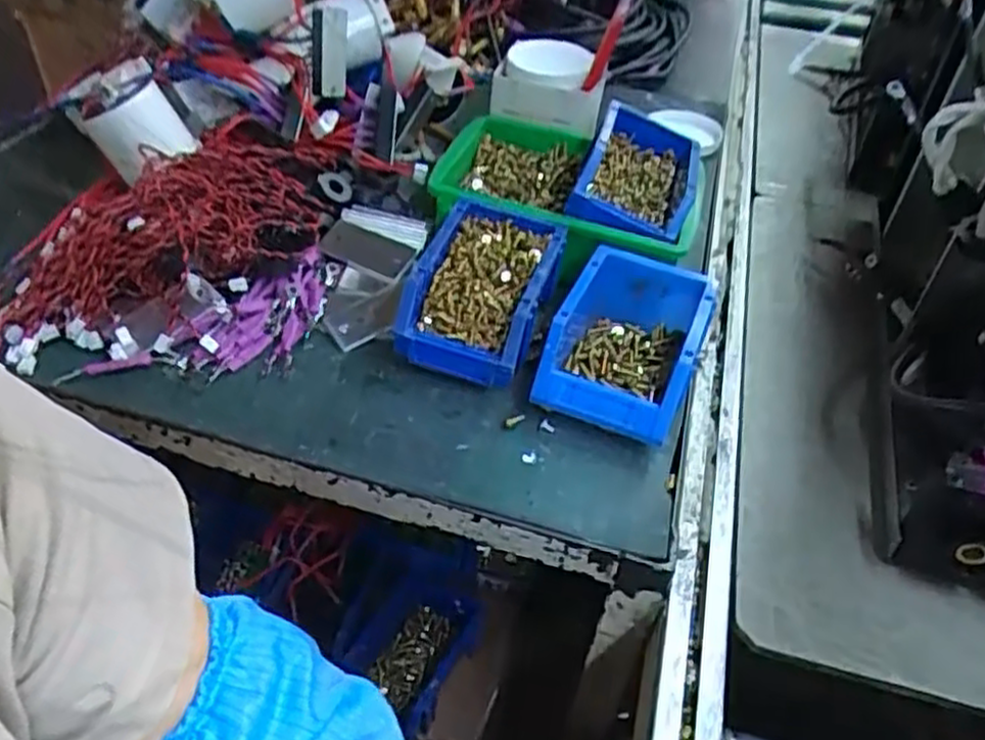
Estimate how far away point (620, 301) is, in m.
0.59
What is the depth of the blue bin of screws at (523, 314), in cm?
65.7
